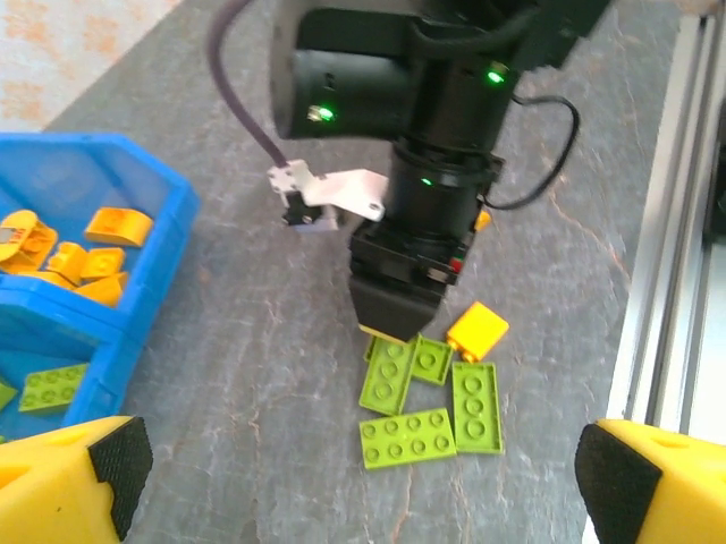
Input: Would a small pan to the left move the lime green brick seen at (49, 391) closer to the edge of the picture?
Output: no
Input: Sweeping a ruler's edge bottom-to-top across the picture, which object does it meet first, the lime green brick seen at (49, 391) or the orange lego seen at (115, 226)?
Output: the lime green brick
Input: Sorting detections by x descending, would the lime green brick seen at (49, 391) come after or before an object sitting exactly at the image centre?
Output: after
